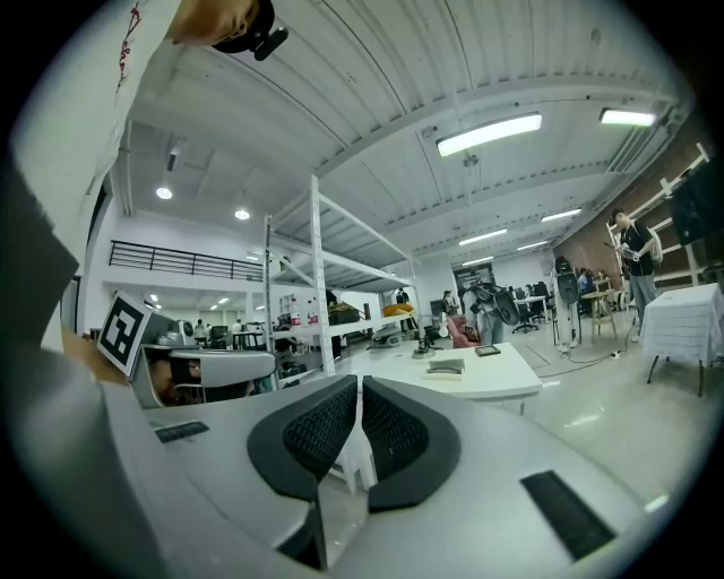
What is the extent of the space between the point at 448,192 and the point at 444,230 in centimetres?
154.4

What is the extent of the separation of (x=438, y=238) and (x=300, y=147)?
4060 millimetres

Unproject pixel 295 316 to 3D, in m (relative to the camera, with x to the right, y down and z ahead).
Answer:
(-0.453, 0.185, 1.125)

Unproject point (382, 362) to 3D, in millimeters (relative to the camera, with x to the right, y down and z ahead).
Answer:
(135, 466, 1033)

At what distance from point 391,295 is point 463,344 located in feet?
4.238

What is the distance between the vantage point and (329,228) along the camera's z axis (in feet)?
4.730

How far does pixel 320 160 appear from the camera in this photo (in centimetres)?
174.4

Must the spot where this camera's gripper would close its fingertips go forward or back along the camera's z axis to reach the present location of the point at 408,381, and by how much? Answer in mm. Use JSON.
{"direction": "forward", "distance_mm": 547}

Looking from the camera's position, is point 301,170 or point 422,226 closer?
point 301,170

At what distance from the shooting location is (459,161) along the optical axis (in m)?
1.869

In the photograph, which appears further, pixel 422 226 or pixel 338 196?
pixel 422 226

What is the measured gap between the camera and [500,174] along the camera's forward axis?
203.8cm

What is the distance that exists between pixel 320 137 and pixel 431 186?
6.032 ft

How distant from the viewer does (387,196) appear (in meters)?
2.596

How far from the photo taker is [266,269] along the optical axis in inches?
47.13

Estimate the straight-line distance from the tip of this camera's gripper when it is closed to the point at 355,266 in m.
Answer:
1.099

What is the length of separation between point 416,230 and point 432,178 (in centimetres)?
167.2

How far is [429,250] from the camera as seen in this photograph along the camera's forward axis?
4.899 metres

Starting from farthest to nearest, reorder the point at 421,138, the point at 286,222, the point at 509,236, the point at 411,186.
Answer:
the point at 509,236 → the point at 411,186 → the point at 421,138 → the point at 286,222

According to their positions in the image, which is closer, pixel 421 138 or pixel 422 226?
pixel 421 138

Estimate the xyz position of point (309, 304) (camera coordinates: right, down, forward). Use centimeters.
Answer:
(-40.5, 12.1, 128.8)

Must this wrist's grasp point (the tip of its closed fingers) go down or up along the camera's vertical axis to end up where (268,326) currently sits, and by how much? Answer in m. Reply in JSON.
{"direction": "down", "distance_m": 0.210}

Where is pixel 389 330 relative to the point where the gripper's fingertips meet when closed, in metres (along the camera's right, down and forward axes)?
(0.376, 0.496, 2.096)

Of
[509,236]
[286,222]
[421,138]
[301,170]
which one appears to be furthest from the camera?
[509,236]

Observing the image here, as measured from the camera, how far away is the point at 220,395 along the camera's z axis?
0.440ft

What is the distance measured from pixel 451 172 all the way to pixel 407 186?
0.709 metres

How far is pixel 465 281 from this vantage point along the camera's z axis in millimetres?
4988
